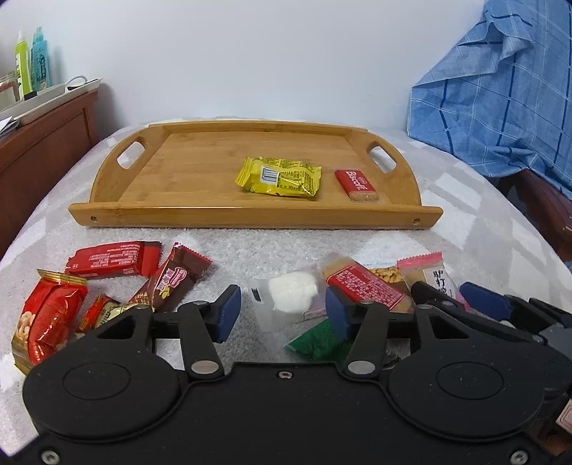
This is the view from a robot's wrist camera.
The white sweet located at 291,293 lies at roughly 0.194 m from the camera.
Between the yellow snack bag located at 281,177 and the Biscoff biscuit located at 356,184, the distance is 0.086 m.
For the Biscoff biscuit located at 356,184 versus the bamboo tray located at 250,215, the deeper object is the Biscoff biscuit.
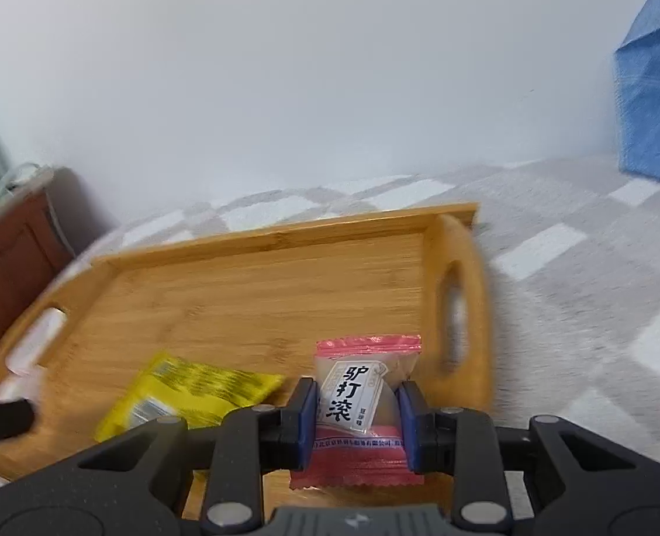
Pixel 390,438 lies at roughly 0.126 m from the camera.
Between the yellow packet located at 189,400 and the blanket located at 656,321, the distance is 0.271 m.
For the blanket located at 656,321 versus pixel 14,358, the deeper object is pixel 14,358.
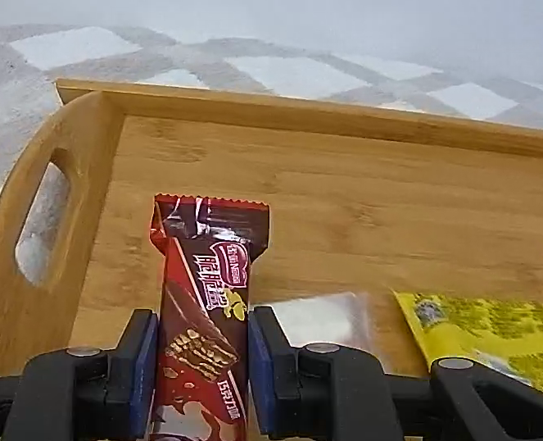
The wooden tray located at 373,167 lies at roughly 0.353 m from the camera.
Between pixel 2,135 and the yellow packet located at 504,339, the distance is 0.300 m.
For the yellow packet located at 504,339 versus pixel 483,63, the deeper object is pixel 483,63.
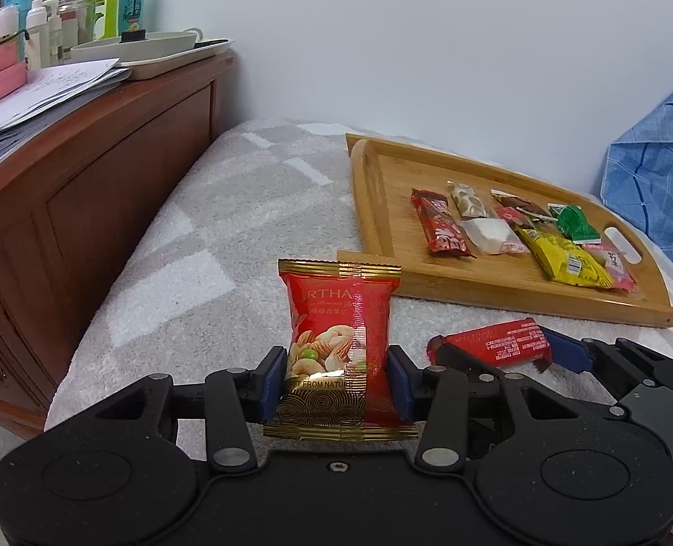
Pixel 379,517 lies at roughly 0.047 m from the camera.
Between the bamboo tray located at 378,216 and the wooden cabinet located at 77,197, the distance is 0.228 m.
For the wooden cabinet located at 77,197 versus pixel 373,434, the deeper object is the wooden cabinet located at 77,197.
